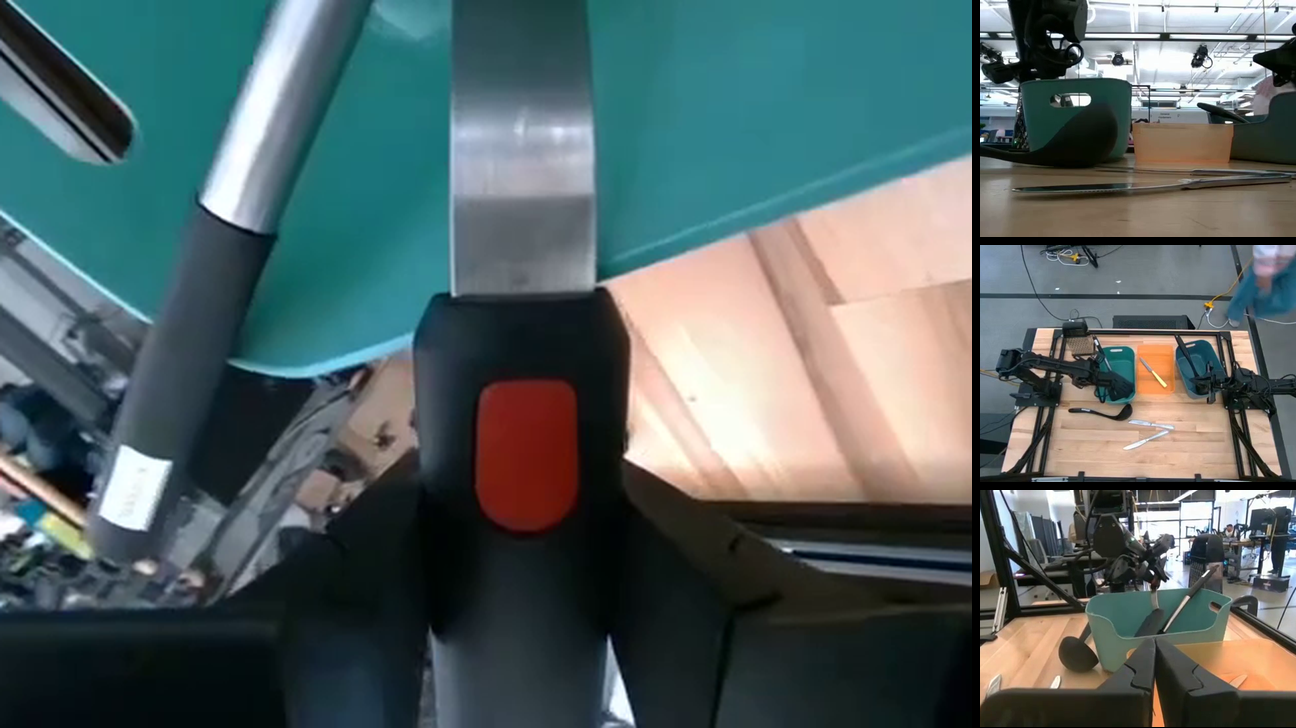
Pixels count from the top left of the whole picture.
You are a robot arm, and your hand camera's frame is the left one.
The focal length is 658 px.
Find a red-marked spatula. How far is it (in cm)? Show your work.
Pixel: (523, 450)
Edge pixels: (416, 364), (626, 364)
Size in pixels = 626 − 416 = 210 px
Physical size ≈ 2.6 cm
Distance from the camera = focal length × physical size / size in pixels = 658 × 2.6 / 210 = 8.1 cm
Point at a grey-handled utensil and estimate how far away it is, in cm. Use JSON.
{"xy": [235, 183], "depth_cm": 13.0}
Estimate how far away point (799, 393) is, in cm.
23.7
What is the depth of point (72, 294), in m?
2.638
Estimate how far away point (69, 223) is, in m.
0.159
